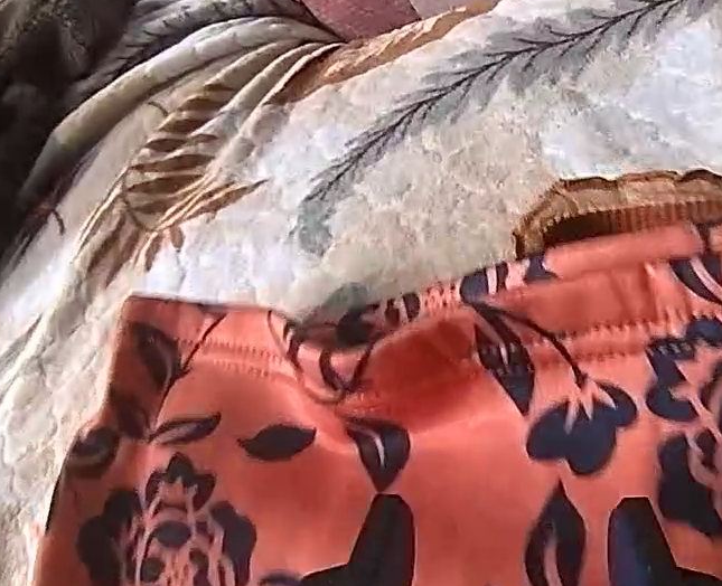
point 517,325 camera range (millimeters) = 168
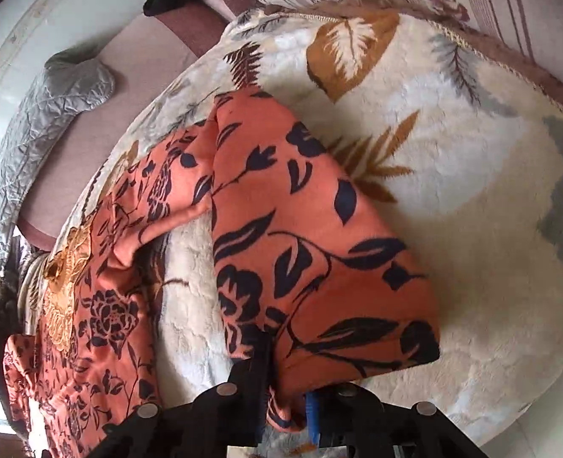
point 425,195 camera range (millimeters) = 125
